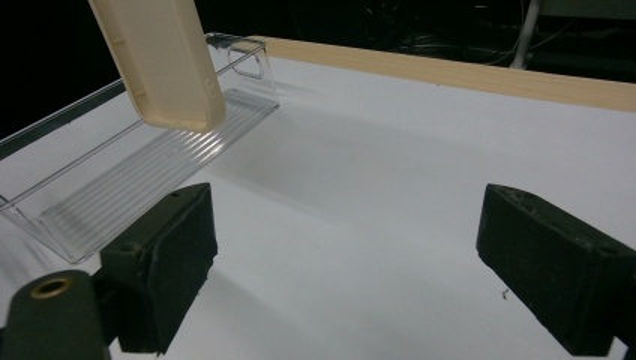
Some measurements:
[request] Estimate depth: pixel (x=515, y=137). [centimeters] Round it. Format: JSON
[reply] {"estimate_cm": 28}
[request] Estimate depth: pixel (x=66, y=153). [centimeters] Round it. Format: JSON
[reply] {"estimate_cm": 34}
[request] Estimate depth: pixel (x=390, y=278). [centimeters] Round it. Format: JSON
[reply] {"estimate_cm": 21}
